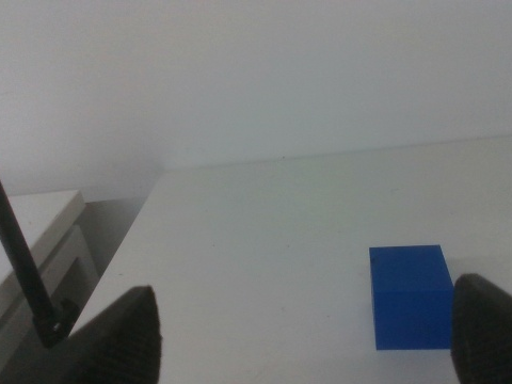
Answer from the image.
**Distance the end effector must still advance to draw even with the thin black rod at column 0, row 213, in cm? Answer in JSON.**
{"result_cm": 28.9}

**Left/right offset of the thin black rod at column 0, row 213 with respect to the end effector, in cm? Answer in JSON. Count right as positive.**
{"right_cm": -25.9}

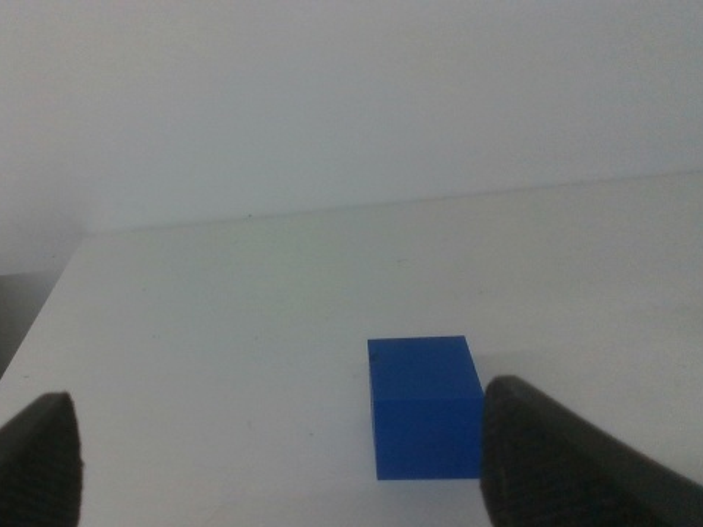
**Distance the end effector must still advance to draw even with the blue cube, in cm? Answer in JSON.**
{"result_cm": 15.8}

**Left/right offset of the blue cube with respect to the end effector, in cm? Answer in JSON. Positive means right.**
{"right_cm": 6.8}

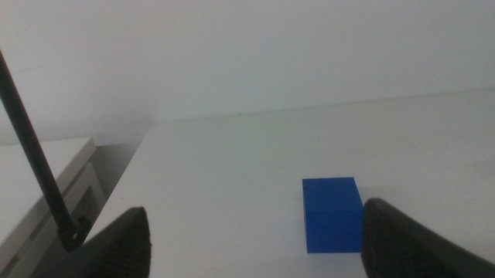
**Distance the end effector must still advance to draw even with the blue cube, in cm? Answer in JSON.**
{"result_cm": 15.8}

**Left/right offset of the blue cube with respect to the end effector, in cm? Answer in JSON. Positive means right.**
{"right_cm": 7.0}

